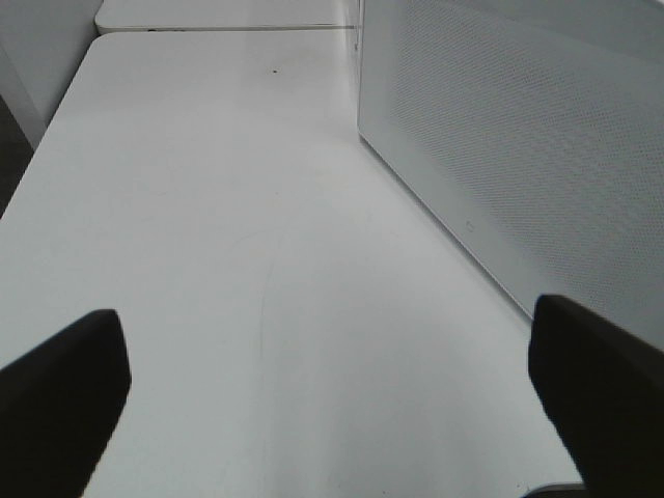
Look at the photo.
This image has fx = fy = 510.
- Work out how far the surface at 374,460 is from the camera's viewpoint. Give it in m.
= 0.336
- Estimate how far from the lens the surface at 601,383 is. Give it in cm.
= 9.5
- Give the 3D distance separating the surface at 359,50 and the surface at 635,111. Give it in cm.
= 28.2
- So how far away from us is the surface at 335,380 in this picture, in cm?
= 37.1
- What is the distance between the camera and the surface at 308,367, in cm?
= 37.8
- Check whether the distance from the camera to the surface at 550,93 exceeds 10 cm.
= Yes.
